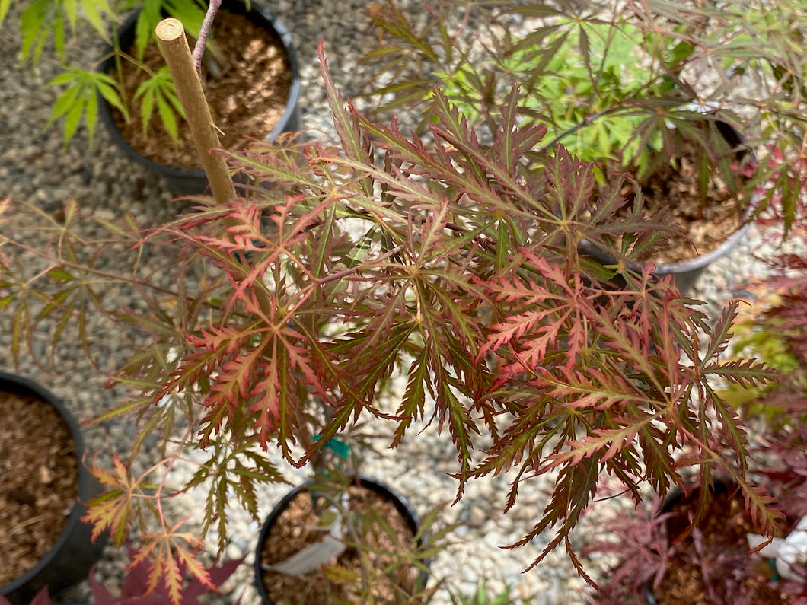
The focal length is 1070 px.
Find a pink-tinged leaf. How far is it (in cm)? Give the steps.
Pixel: (597, 445)
Endpoints: (542, 467), (654, 417)
Apparent span = sqrt((654 - 542)^2 + (467 - 417)^2) = 123 px
True span ≈ 7.3 cm
Depth = focal length * true span / apparent span = 1070 * 7.3 / 123 = 63.5 cm
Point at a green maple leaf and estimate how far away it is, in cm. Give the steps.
Pixel: (83, 99)
Endpoints: (49, 125), (111, 78)
Apparent span = sqrt((111 - 49)^2 + (125 - 78)^2) = 78 px
True span ≈ 8.8 cm
Depth = focal length * true span / apparent span = 1070 * 8.8 / 78 = 120.7 cm
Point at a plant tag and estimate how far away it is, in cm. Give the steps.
Pixel: (315, 549)
Endpoints: (288, 574), (347, 501)
Apparent span = sqrt((347 - 288)^2 + (574 - 501)^2) = 94 px
True span ≈ 8.7 cm
Depth = focal length * true span / apparent span = 1070 * 8.7 / 94 = 99.0 cm
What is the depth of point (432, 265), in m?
0.672
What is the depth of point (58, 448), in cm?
110.5
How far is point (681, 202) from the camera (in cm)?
120.2
